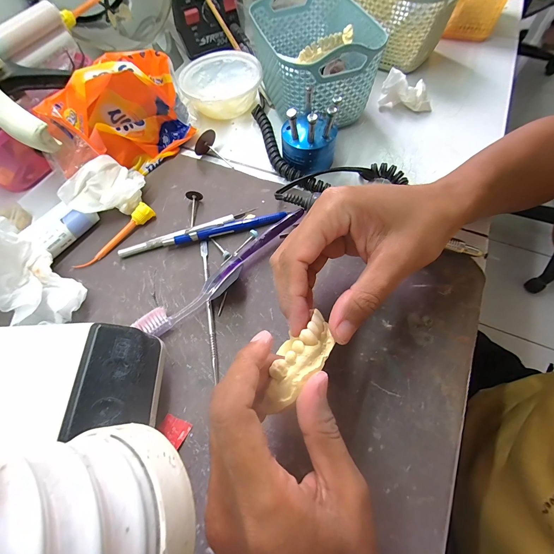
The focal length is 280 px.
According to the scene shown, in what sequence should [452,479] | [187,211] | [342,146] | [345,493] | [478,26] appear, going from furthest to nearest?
[478,26]
[342,146]
[187,211]
[452,479]
[345,493]

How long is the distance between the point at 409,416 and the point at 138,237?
28.4cm

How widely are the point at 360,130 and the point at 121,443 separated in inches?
15.06

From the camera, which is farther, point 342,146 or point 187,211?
point 342,146

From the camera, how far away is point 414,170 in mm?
309

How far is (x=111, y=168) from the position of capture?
11.44 inches

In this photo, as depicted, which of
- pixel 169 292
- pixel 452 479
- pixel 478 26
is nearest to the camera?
pixel 452 479

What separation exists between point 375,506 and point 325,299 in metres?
0.142

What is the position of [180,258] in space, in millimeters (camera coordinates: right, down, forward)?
(-92, -18, 266)

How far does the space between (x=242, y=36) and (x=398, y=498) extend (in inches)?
21.98

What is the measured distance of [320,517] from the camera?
0.112m

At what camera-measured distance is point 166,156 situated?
331 millimetres

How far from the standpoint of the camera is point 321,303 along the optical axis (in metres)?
0.238

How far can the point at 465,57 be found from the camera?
41.0 centimetres

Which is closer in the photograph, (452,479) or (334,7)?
(452,479)

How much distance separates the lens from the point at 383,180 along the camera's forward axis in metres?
0.297

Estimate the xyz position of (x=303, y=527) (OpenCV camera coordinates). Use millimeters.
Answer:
(10, 94, 104)

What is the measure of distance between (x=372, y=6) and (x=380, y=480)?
0.500 m

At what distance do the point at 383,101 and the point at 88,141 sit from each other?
0.348 metres

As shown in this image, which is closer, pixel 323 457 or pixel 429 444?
pixel 323 457

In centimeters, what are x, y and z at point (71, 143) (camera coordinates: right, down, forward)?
(-20.5, -13.3, 27.6)

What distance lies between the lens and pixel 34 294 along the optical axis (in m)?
0.225

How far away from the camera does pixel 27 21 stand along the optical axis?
0.310 m
